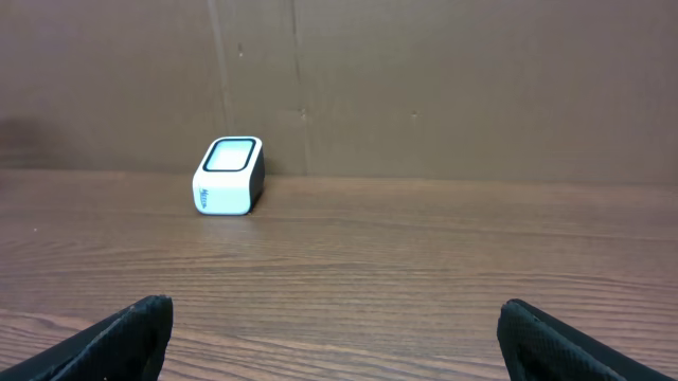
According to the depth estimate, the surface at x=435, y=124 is 579 mm from the camera.
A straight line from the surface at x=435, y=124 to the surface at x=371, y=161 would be 129 mm long.
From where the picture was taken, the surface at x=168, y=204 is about 573 mm away.
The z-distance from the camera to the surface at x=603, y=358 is 61 mm.
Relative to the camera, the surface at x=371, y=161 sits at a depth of 627 mm.
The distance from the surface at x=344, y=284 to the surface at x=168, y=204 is 358 mm.
